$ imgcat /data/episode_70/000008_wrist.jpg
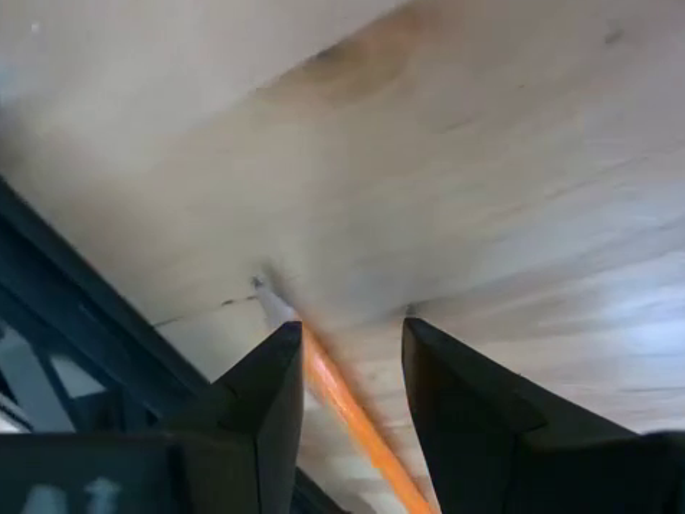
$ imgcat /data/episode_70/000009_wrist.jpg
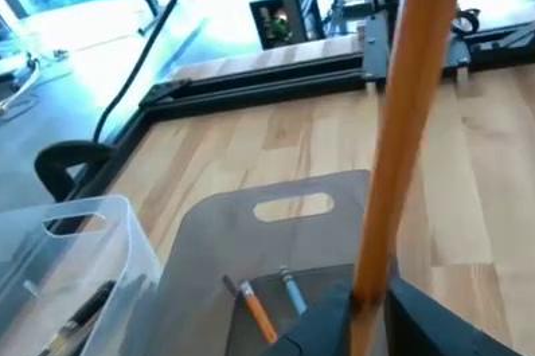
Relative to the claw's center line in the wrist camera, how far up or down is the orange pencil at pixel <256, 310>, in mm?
113 mm down
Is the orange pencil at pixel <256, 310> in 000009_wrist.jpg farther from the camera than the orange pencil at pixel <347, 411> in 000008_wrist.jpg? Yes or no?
yes
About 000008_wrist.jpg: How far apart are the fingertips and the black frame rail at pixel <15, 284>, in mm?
around 85 mm
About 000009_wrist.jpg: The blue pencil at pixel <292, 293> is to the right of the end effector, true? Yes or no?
no
